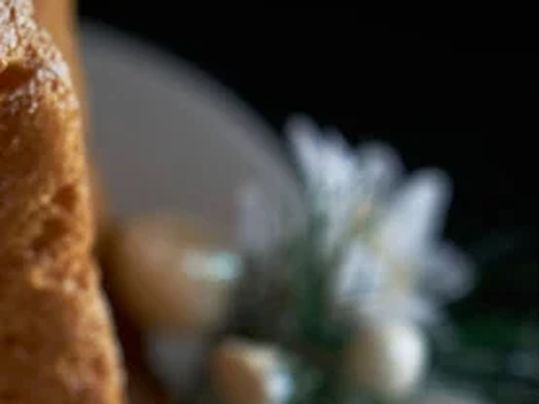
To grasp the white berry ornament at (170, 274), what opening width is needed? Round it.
3 cm.
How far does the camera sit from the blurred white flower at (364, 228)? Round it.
46 cm.
